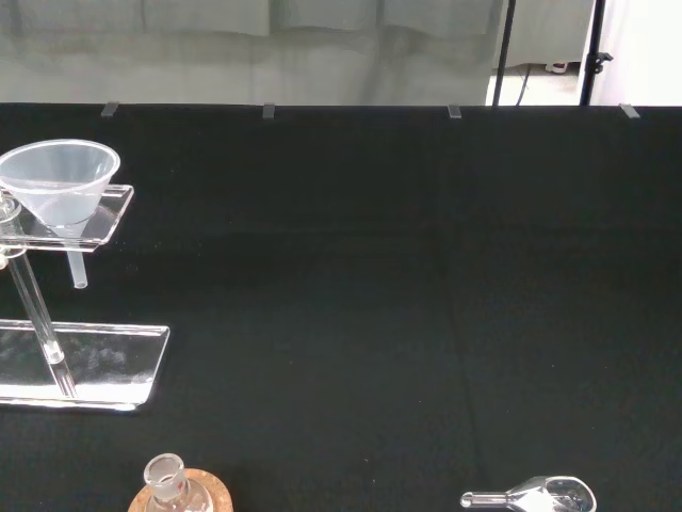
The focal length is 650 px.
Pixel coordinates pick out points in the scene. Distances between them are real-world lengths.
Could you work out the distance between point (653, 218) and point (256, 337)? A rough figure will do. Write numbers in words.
Fifty-three centimetres
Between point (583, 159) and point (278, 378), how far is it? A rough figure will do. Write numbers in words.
Fifty-eight centimetres
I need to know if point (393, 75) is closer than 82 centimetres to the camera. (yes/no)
No
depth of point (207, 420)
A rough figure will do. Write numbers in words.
Fifty-nine centimetres
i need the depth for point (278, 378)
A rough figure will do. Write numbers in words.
Sixty-three centimetres
